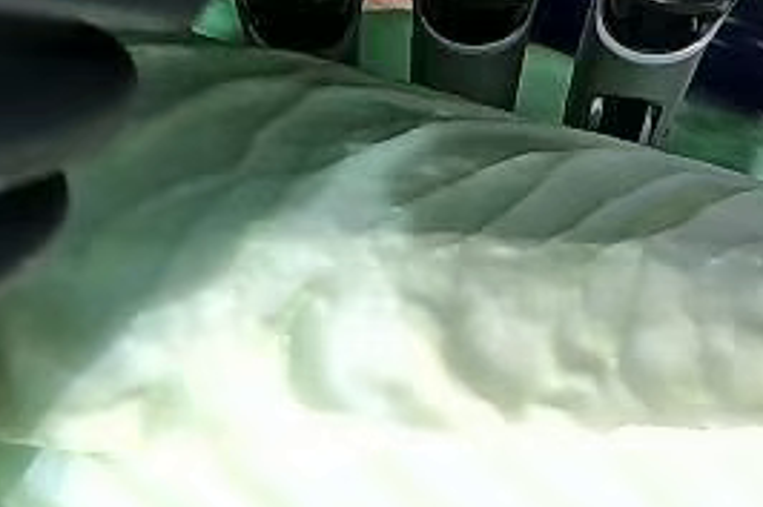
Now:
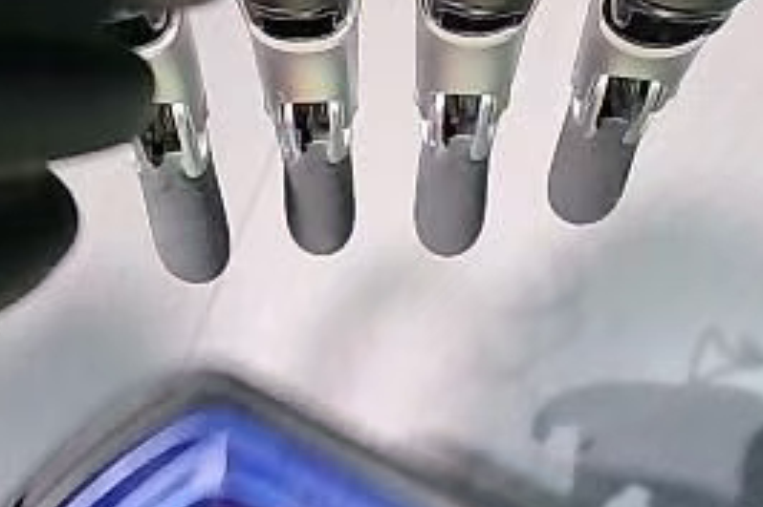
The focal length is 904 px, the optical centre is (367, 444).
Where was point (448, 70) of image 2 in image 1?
moved
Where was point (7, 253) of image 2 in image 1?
on the gripper
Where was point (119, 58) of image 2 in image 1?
on the gripper
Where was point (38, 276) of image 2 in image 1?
on the gripper
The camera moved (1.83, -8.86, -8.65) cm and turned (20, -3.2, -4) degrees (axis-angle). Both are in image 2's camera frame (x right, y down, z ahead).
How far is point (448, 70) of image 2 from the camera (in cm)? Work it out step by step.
In image 1: it moved, so can't triangulate
Depth ≈ 15.3 cm
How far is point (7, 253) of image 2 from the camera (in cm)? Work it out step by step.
In image 1: it moves with the camera, so can't triangulate
Depth ≈ 6.0 cm
